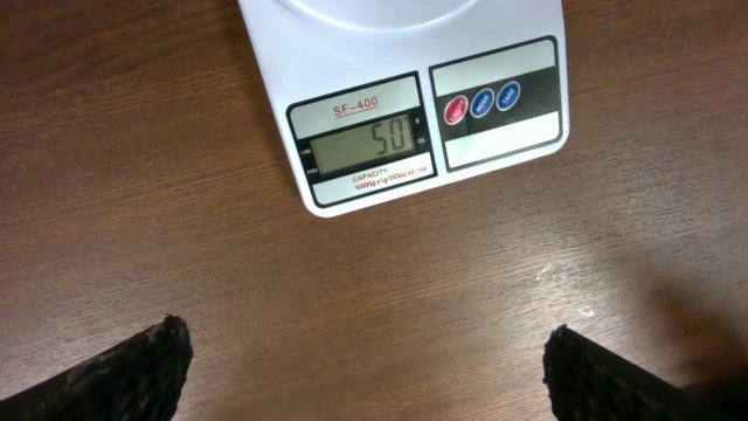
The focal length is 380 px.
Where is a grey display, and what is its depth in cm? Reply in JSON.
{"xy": [380, 139], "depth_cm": 19.7}
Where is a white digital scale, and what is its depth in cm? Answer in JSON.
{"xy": [416, 85], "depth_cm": 19.0}
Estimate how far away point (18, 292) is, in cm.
21.2
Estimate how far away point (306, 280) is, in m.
0.228
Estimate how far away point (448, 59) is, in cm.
18.8
